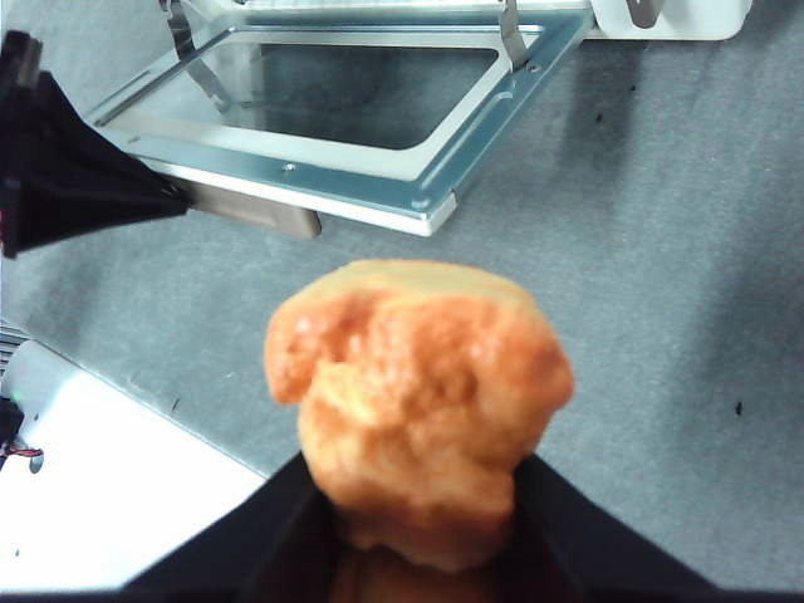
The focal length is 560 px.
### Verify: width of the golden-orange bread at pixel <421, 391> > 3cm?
yes

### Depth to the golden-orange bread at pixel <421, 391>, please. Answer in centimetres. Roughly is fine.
That's 8cm.

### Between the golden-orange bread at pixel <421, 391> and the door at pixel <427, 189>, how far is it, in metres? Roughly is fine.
Around 0.14m, point to point.

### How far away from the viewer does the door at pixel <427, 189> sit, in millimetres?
213mm from the camera.

